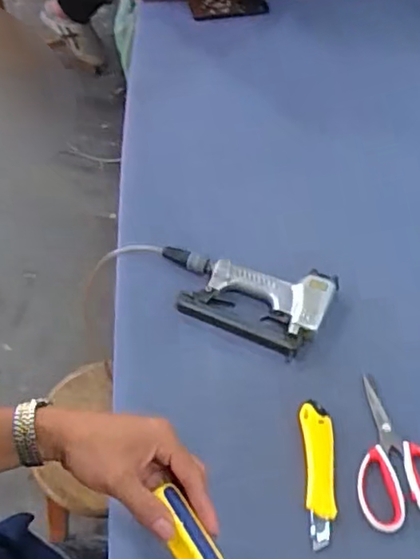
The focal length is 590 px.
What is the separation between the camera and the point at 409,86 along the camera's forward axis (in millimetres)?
1230

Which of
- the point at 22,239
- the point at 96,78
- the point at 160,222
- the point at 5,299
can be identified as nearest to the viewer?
the point at 160,222

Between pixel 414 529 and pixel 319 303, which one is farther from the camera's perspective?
pixel 319 303

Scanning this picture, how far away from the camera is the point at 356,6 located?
51.85 inches

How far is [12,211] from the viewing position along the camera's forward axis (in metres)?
2.08

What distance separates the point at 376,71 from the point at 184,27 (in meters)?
0.43

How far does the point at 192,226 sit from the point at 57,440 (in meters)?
1.01

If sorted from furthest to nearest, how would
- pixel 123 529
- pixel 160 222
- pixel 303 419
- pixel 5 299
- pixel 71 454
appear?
1. pixel 5 299
2. pixel 160 222
3. pixel 303 419
4. pixel 123 529
5. pixel 71 454

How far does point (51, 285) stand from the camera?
183.8cm

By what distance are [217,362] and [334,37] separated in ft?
2.74

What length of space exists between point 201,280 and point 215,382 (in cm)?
15.4

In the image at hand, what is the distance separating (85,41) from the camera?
2.23m

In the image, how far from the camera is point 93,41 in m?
2.21

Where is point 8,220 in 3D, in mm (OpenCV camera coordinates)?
(-710, -208, 2058)

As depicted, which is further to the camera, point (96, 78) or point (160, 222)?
point (96, 78)

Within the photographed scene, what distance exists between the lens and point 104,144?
87.15 inches

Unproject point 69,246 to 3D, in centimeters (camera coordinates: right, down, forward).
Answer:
(-47.4, -11.0, 197.2)

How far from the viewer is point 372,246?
51.80 inches

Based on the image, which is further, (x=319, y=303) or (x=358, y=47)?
(x=358, y=47)

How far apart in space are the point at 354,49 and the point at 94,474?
112.5cm

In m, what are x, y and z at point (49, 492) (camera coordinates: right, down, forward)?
(-0.270, 0.359, 0.999)

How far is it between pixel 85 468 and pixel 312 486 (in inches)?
13.57

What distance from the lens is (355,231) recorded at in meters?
1.32
